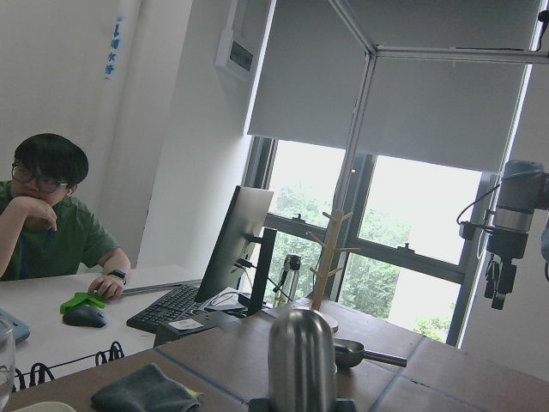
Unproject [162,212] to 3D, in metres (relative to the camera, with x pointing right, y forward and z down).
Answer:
(-0.674, 2.395, 0.025)

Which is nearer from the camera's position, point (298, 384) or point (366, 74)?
point (298, 384)

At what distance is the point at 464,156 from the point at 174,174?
1.739 m

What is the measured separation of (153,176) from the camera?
7.528 ft

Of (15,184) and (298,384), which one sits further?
(15,184)

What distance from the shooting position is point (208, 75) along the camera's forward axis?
8.298 ft

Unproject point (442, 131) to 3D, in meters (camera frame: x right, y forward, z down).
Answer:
(1.018, 2.430, -0.466)

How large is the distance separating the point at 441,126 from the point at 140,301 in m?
2.008

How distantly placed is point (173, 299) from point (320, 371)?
126.2 cm

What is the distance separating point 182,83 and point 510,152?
1.897 meters

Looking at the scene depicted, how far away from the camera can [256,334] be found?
3.247ft

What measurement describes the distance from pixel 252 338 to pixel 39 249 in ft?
2.748

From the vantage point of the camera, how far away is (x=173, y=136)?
7.741 feet

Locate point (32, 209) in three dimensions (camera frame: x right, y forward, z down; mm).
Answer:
(-680, 1116, 2)

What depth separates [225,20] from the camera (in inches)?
101.41

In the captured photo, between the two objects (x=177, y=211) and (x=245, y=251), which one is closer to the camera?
(x=245, y=251)

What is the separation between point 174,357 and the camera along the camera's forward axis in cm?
77.5

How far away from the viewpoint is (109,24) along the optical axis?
7.701 ft

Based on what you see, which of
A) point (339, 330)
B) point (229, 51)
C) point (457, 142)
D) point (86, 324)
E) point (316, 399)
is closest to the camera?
point (316, 399)

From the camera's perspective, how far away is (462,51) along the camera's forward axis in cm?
124.3

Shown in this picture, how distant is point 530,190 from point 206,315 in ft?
2.844

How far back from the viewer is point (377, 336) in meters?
1.179

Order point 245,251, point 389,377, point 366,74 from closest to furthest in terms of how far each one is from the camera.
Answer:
point 389,377 → point 245,251 → point 366,74
